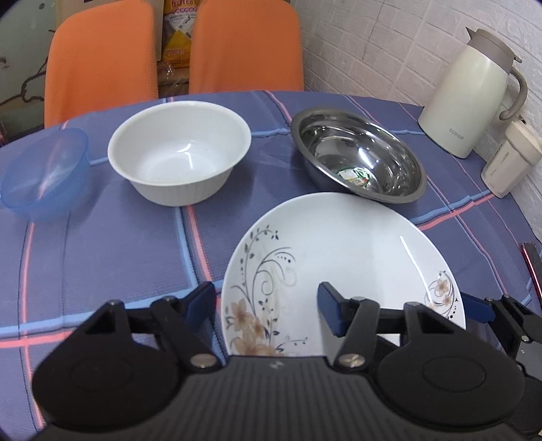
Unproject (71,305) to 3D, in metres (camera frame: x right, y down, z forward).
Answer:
(-0.145, 0.055, 0.124)

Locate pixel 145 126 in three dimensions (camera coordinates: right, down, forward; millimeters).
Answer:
(-120, -89, 189)

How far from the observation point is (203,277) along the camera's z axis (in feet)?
0.538

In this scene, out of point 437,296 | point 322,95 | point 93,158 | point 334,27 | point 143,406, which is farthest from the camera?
point 334,27

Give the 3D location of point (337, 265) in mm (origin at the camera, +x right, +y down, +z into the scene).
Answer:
(44, 30, 189)

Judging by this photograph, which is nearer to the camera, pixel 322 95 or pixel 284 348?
pixel 284 348

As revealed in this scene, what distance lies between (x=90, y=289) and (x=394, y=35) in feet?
2.712

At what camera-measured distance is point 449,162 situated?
1.181ft

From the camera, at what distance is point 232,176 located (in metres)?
0.225

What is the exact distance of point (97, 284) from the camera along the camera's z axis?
13.9cm

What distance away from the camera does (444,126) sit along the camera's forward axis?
0.362 metres

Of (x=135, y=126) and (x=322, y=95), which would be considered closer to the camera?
(x=135, y=126)

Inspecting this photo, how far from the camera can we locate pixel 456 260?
0.734 ft

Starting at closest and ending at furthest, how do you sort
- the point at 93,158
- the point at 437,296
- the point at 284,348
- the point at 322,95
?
the point at 284,348 → the point at 437,296 → the point at 93,158 → the point at 322,95

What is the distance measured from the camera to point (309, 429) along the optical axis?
0.038 meters

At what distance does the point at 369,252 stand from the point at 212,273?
12.4 cm

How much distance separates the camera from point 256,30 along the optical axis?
1.970 ft

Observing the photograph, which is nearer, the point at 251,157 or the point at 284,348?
the point at 284,348

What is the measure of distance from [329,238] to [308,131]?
0.376 ft

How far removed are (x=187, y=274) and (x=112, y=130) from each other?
0.688ft

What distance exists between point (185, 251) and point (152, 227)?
3.5 centimetres

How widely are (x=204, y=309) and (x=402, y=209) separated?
0.725 ft

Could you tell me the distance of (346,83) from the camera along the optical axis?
0.748 m
